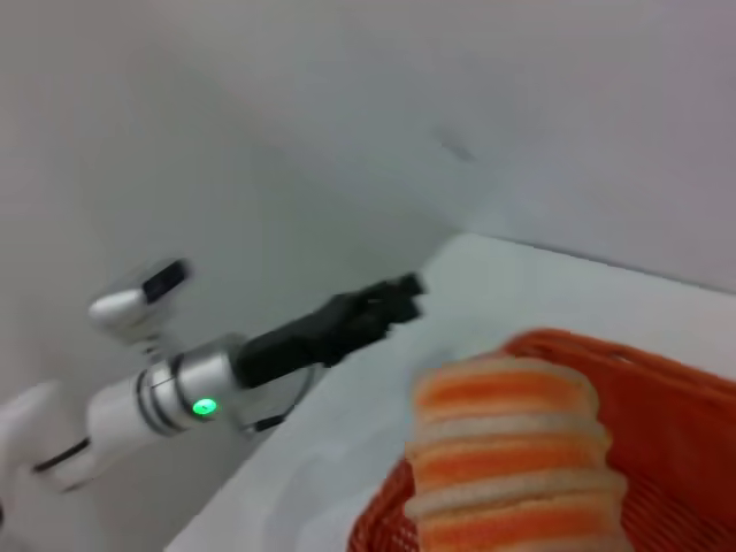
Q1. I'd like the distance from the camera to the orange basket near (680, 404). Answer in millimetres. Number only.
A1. 387

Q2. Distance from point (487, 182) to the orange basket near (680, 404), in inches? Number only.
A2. 12.8

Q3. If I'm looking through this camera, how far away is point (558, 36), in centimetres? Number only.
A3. 44.8

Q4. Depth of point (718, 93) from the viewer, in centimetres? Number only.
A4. 40.7

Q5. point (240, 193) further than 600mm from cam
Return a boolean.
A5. True

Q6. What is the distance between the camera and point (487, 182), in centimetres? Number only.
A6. 66.4

